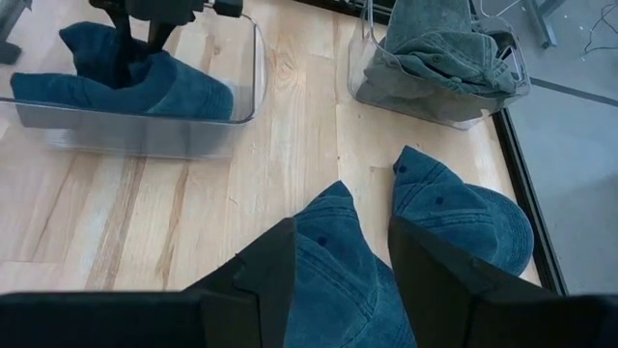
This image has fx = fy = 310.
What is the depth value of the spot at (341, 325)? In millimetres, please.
285
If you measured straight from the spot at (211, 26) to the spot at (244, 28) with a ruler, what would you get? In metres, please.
0.050
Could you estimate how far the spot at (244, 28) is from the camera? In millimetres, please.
486
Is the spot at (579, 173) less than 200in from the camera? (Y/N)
Y.
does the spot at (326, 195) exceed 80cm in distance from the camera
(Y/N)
N.
